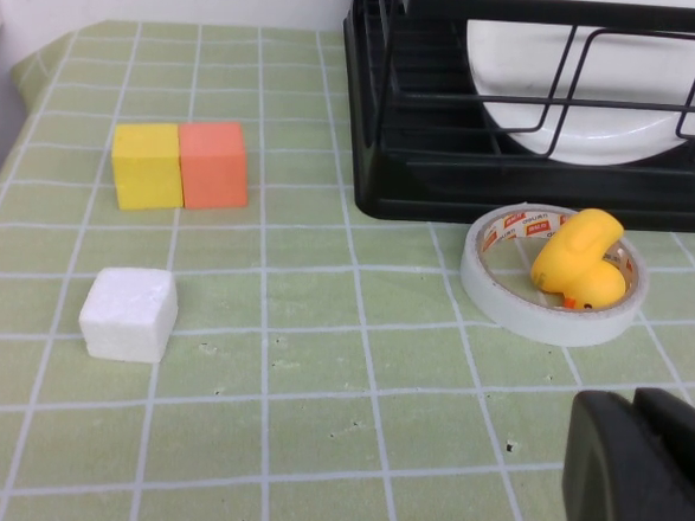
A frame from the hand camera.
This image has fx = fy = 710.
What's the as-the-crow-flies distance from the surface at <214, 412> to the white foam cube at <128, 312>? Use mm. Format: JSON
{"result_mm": 61}

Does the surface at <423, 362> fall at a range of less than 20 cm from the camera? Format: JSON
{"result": false}

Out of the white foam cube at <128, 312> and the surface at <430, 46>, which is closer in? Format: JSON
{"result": "white foam cube at <128, 312>"}

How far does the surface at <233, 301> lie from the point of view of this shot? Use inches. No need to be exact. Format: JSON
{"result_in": 15}

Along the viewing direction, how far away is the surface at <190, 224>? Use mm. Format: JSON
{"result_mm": 424}

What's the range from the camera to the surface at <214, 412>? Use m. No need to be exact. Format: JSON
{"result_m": 0.32}

